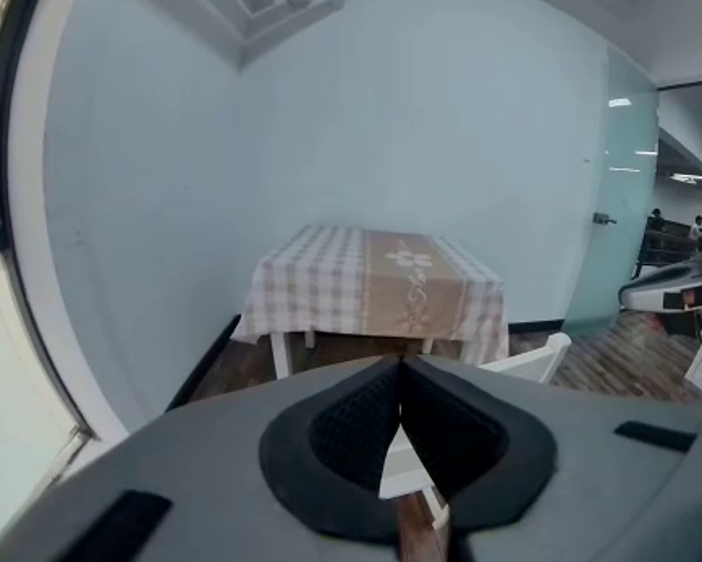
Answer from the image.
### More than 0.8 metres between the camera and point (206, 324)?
yes

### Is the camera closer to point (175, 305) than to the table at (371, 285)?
no

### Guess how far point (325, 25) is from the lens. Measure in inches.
Estimated at 35.6 inches.

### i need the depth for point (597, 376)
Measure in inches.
It's roughly 44.1 inches from the lens.

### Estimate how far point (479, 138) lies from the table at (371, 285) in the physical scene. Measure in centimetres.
The distance is about 112.2 centimetres.

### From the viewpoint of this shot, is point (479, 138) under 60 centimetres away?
no

